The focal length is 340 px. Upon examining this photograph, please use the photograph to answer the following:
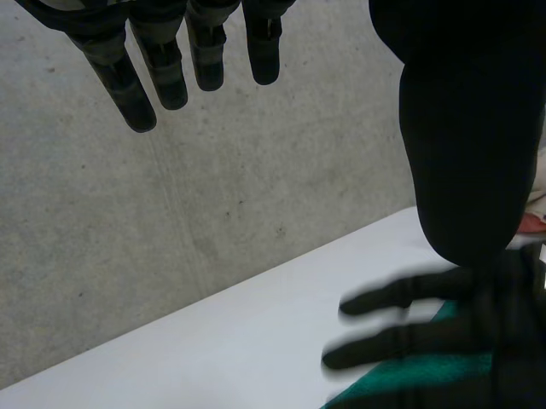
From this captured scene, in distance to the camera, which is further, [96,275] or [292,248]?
[292,248]

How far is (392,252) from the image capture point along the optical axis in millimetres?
647

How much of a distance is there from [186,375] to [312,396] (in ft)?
0.600

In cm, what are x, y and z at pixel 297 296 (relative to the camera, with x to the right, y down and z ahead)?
(4.0, 15.2, 57.2)

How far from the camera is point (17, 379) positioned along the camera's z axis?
1.810 ft

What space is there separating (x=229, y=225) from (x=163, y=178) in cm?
16.8

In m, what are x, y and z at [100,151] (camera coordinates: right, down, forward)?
(-0.317, -0.103, 0.608)

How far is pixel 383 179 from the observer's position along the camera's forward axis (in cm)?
94.2

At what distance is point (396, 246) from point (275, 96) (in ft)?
1.409

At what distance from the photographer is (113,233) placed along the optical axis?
61.9 cm

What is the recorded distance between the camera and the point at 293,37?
801mm

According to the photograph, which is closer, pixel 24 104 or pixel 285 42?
pixel 24 104

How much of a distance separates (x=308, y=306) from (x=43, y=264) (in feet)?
1.488

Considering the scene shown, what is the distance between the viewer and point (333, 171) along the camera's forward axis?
2.820 ft

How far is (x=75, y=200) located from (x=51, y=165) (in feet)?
0.229

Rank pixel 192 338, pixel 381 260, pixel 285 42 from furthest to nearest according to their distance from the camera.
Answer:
pixel 285 42 > pixel 381 260 > pixel 192 338

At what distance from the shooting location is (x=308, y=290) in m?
0.582

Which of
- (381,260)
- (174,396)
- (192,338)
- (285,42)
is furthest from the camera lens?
(285,42)

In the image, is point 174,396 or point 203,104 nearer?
point 174,396

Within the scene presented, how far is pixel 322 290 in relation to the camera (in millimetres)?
566

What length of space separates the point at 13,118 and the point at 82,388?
44.2 centimetres

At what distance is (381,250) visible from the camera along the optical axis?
67.5cm

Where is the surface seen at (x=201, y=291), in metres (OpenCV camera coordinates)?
(-0.150, 0.177, 0.698)
